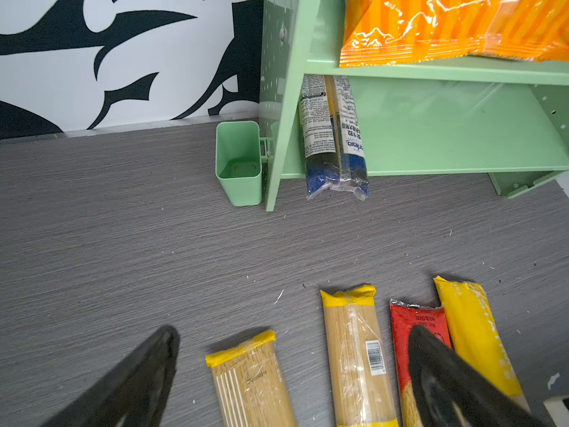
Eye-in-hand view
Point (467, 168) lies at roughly 34.6 cm from the camera.
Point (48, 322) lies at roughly 32.9 cm from the camera.
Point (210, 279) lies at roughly 37.0 cm from the camera.
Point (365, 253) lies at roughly 41.3 cm from the camera.
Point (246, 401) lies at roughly 30.1 cm from the camera.
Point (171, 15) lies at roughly 33.9 cm from the camera.
